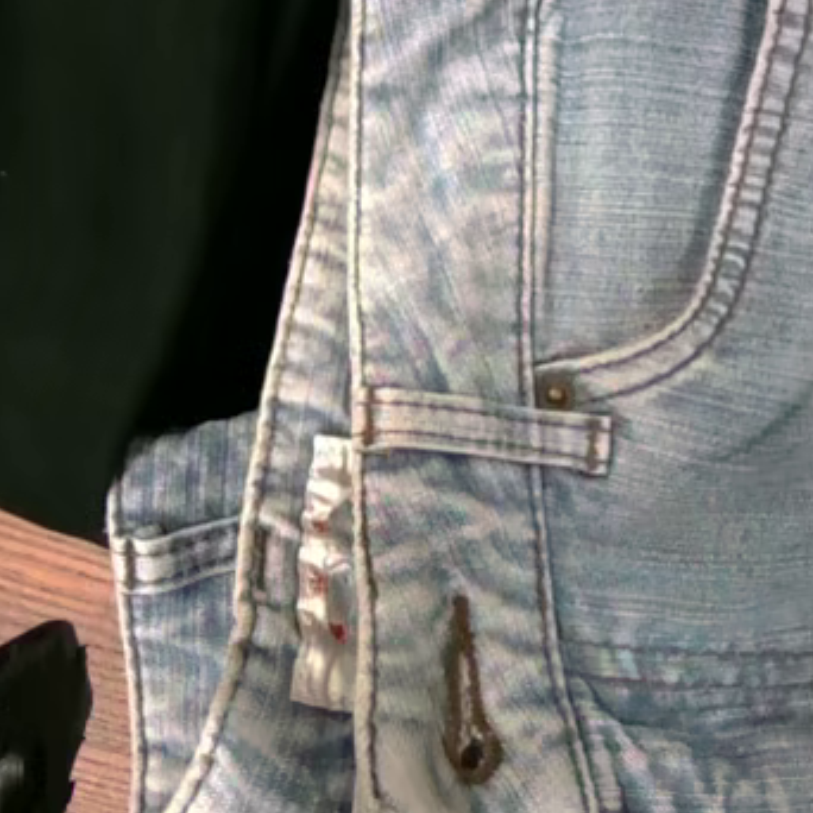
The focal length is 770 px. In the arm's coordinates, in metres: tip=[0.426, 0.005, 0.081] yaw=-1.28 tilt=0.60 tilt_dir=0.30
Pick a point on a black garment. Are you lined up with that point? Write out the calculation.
Black garment: pixel (8, 134)
Going straight down, the gripper lands at: (463, 610)
Gap right in the image ≈ -0.094 m
Gap up in the image ≈ 0.094 m
Image right, in the arm's axes = (cos(yaw), sin(yaw)) = (cos(-1.28), sin(-1.28)) = (0.287, -0.958)
Image up, in the arm's axes = (-sin(yaw), cos(yaw)) = (0.958, 0.287)
Move = gap right × image right + gap up × image up = -0.094 × (0.287, -0.958) + 0.094 × (0.958, 0.287) = (0.063, 0.117) m
New position = tip + move = (0.426, 0.005) + (0.063, 0.117) = (0.489, 0.122) m
Distance to move = √(0.063² + 0.117²) = 0.133 m
Lined up (within 0.02 m)? 0.133 ≥ 0.02, so no
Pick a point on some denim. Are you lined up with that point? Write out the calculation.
Denim: pixel (754, 329)
Going straight down, the gripper lands at: (463, 610)
Gap right in the image ≈ 0.062 m
Gap up in the image ≈ 0.057 m
Image right, in the arm's axes = (cos(yaw), sin(yaw)) = (cos(-1.28), sin(-1.28)) = (0.287, -0.958)
Image up, in the arm's axes = (-sin(yaw), cos(yaw)) = (0.958, 0.287)
Move = gap right × image right + gap up × image up = 0.062 × (0.287, -0.958) + 0.057 × (0.958, 0.287) = (0.072, -0.043) m
New position = tip + move = (0.426, 0.005) + (0.072, -0.043) = (0.498, -0.038) m
Distance to move = √(0.072² + (-0.043)²) = 0.084 m
Lined up (within 0.02 m)? 0.084 ≥ 0.02, so no
